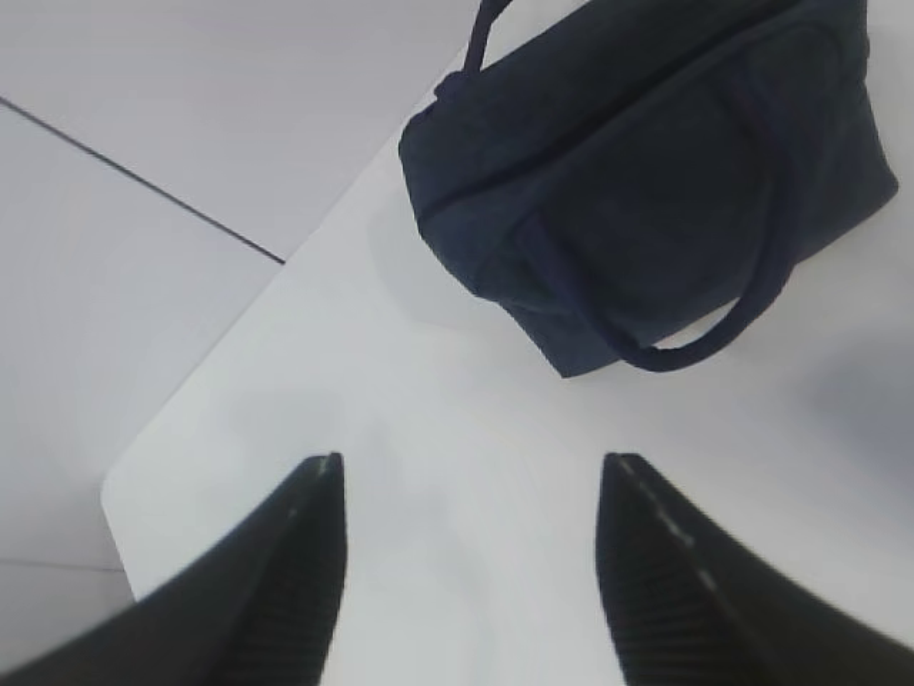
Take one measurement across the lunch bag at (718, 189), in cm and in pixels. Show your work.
Real span ≈ 27.4 cm
Opposite edges: (407, 189), (897, 189)
Span in pixels = 897 - 407 = 490 px
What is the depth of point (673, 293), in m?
0.37
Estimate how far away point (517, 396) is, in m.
0.49
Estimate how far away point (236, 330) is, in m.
0.68
